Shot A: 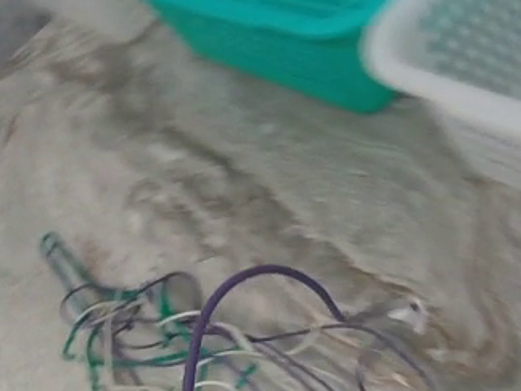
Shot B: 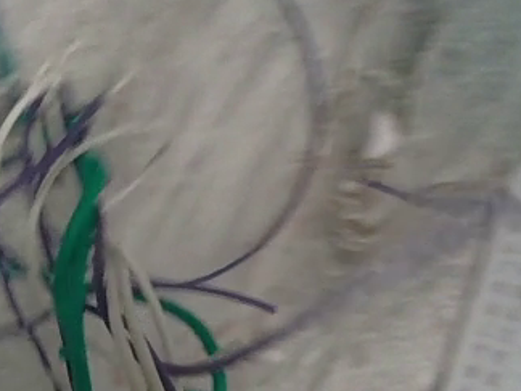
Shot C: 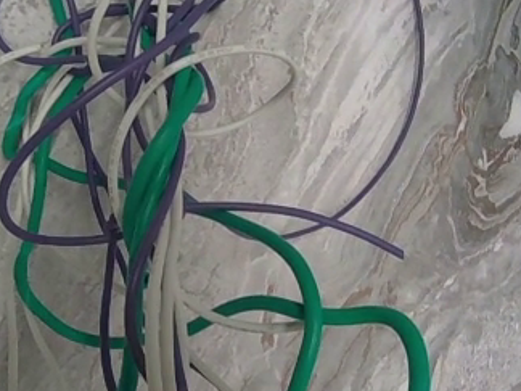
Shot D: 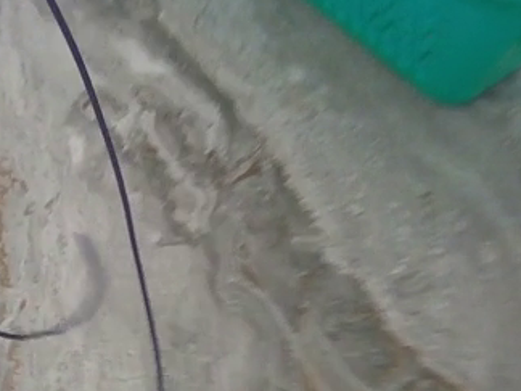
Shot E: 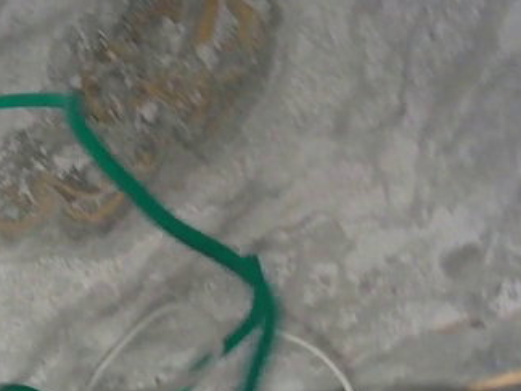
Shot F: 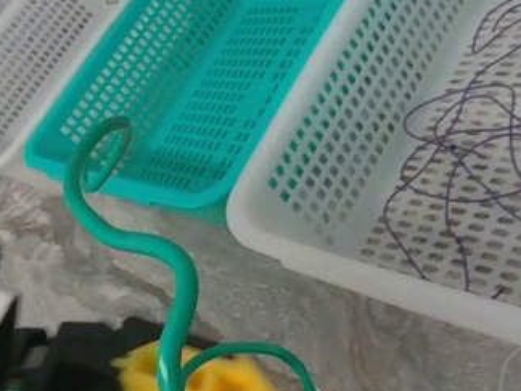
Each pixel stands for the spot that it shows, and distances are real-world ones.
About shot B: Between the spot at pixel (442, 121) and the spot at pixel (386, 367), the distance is 11.8 centimetres.
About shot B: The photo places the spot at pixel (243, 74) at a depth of 22.9 centimetres.
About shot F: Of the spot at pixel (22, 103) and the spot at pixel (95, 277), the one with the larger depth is the spot at pixel (22, 103).
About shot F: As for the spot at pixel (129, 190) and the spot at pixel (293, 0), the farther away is the spot at pixel (293, 0).
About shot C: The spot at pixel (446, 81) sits 25.7 centimetres from the camera.
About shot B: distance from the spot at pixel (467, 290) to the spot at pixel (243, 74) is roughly 17.7 centimetres
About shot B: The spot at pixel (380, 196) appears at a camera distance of 28.4 centimetres.
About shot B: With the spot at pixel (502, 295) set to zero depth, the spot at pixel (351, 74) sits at -4.7 centimetres.
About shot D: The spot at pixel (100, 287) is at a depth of 25.7 centimetres.
